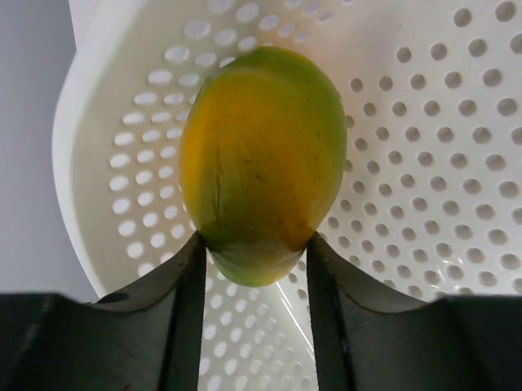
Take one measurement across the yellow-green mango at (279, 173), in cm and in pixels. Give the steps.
Physical size ≈ 6.4 cm
Edge pixels: (183, 133), (335, 196)
Size in the image = √((335 − 183)² + (196 − 133)²) = 165 px
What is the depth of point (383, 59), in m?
0.134
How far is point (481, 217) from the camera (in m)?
0.135
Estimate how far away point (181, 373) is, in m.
0.069
